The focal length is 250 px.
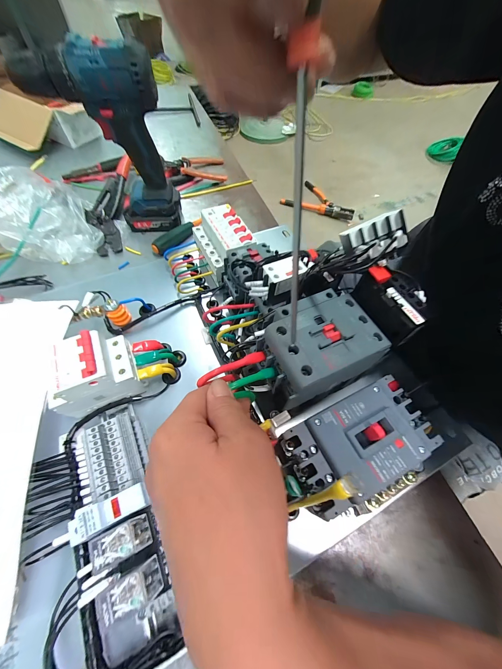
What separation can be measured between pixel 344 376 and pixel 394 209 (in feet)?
6.24

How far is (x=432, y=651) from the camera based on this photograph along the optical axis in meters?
0.12

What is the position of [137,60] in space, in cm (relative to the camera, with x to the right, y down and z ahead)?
(-12.5, -30.3, 29.2)

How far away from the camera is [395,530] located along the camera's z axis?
0.771 ft

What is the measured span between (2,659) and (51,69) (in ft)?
1.80

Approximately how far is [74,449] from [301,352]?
0.25 m

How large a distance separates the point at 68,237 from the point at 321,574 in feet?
1.82

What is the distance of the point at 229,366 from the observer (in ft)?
0.71

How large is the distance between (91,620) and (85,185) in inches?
25.65

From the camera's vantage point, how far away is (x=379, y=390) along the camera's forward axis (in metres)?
0.23

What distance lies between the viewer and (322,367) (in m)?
0.19

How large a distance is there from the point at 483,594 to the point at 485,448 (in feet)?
0.61

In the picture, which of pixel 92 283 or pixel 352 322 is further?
pixel 92 283

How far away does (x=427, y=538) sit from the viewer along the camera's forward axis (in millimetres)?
231

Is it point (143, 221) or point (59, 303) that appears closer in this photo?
point (59, 303)

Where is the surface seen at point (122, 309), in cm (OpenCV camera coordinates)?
(-16.3, -3.0, 32.3)

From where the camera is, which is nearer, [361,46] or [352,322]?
[352,322]

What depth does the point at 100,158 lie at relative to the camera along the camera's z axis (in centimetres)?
60.2

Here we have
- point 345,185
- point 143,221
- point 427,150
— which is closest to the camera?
point 143,221

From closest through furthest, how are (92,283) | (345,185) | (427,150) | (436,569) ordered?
1. (436,569)
2. (92,283)
3. (345,185)
4. (427,150)

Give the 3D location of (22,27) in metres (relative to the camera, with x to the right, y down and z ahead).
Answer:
(-1.304, -1.759, 1.549)

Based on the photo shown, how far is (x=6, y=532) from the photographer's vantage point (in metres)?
0.21

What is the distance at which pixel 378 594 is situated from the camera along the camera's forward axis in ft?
0.68
